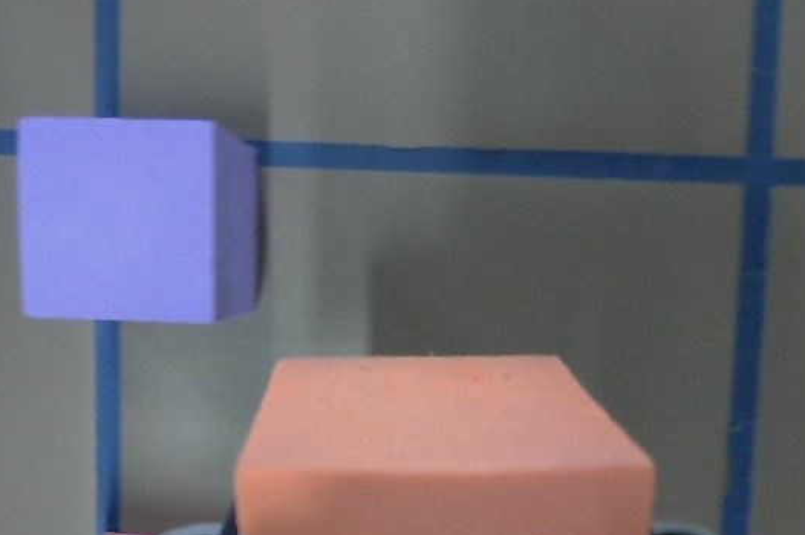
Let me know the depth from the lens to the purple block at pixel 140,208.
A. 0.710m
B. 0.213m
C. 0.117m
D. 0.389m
B
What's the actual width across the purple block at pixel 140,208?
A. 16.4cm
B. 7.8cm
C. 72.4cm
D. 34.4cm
B
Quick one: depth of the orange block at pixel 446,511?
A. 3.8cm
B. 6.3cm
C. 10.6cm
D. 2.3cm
C
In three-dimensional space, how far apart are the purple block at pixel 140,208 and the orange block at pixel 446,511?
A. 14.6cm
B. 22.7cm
A
